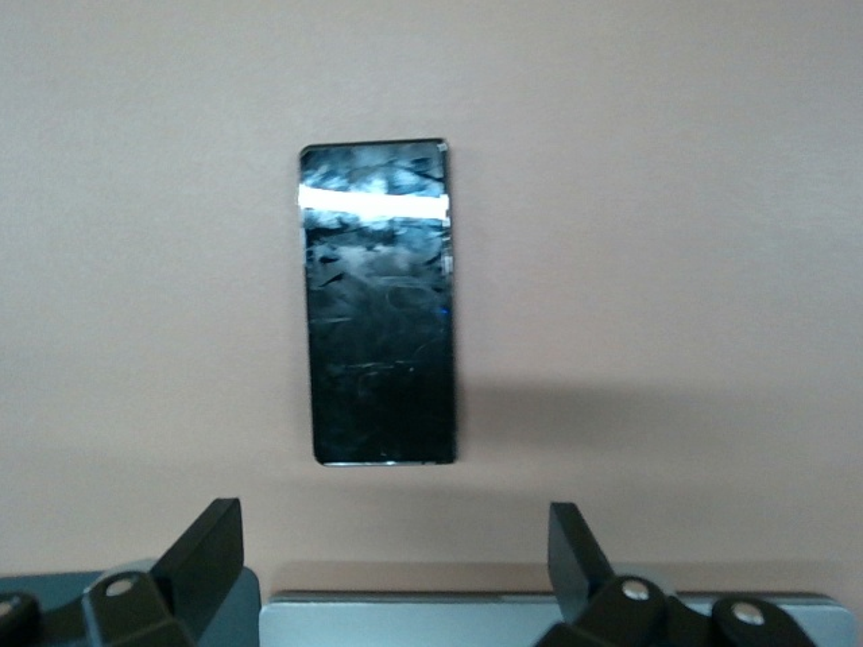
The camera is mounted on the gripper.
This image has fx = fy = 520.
<question>How much more must the gripper move forward for its fingers to be level with the slab phone at pixel (379, 303), in m? A rough figure will do.</question>
<answer>0.10m</answer>
<question>The slab phone at pixel (379, 303) on the left side of the tool? Reply YES or NO.</question>
<answer>YES</answer>
<question>Is the slab phone at pixel (379, 303) higher or lower than the gripper's aim point in the wrist camera, and by what distance, in m? A rough figure will do.</question>
<answer>0.06m up</answer>
